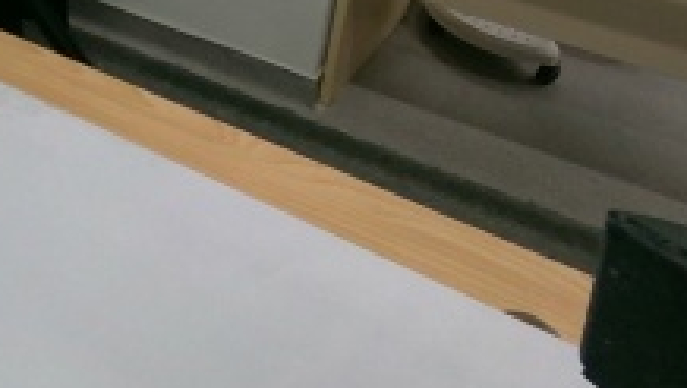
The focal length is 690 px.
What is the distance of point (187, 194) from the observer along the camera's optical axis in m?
0.47

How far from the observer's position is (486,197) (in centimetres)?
152.1

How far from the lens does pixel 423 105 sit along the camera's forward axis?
68.60 inches

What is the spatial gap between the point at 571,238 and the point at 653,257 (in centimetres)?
144.3

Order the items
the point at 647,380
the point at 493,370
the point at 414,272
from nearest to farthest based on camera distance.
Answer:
the point at 647,380 → the point at 493,370 → the point at 414,272

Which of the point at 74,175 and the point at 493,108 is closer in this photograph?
the point at 74,175

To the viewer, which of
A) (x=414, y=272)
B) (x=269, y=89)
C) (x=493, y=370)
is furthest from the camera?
(x=269, y=89)

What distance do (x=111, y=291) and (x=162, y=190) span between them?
9.6 cm

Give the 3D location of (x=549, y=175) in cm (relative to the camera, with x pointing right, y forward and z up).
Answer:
(44.1, 161.5, 4.2)

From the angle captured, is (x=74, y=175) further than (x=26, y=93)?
No

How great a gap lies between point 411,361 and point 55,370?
0.648ft

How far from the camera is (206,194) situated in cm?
47.2

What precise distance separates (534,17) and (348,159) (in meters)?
0.46

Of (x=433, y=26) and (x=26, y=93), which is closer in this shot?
(x=26, y=93)

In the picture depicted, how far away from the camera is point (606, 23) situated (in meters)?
1.36

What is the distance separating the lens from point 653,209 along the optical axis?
159.0 cm

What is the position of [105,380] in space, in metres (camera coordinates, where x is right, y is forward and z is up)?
(-0.126, 0.348, -0.099)

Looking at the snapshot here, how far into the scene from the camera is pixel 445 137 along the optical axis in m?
1.66

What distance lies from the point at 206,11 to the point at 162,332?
53.62 inches

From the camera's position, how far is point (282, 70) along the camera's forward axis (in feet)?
5.40

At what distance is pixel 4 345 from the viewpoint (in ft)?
1.14

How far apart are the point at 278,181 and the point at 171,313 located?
0.542 ft

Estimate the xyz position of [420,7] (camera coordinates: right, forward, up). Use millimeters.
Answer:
(218, 2114, 555)
